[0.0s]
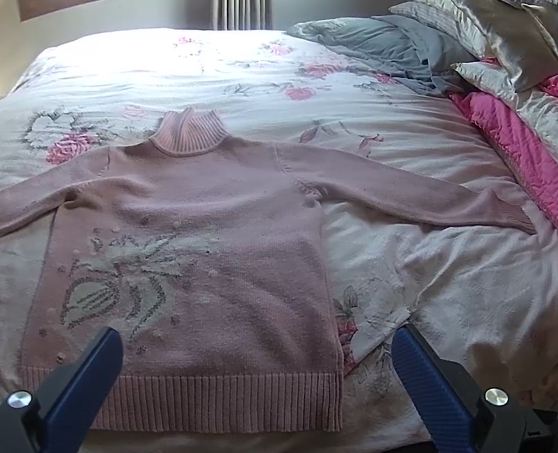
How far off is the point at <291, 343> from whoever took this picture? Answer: 40.4 cm
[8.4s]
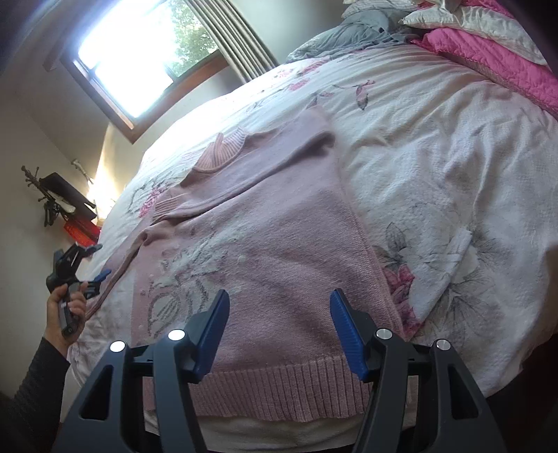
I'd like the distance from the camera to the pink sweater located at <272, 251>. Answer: 26.3 cm
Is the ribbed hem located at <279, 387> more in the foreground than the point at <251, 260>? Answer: yes
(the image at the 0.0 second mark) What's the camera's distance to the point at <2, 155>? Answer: 56.1 cm
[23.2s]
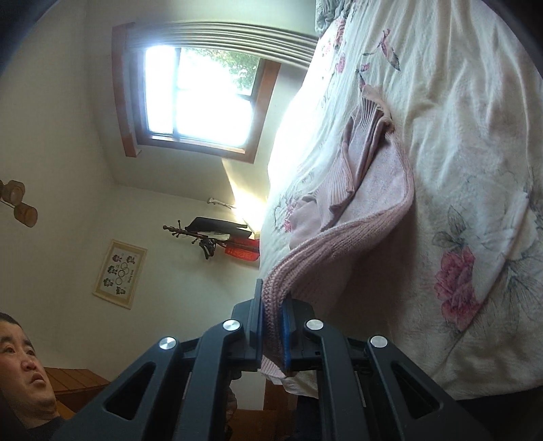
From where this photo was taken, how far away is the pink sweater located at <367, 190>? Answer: 33.8 cm
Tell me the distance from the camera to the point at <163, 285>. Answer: 240.5 cm
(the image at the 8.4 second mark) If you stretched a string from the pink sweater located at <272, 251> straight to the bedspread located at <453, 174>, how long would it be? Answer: 25.3 cm
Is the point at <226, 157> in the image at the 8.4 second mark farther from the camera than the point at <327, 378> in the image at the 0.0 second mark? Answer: yes
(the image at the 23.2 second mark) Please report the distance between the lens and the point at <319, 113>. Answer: 66.5 cm
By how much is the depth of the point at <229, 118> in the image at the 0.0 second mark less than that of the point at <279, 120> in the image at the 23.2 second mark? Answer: 132.0 cm
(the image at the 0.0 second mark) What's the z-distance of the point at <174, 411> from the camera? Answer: 35.3 cm
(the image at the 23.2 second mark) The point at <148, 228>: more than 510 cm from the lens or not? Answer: no
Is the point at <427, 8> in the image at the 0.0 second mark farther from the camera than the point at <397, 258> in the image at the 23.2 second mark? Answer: yes
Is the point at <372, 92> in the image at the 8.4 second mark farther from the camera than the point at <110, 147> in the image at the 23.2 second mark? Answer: no
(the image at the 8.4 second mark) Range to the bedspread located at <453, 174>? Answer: 19.0 cm
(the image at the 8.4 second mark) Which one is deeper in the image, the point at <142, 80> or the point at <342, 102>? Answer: the point at <142, 80>
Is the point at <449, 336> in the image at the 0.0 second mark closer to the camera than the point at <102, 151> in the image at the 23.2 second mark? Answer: yes
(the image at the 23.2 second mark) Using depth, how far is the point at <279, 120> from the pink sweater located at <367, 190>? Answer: 206.4 cm
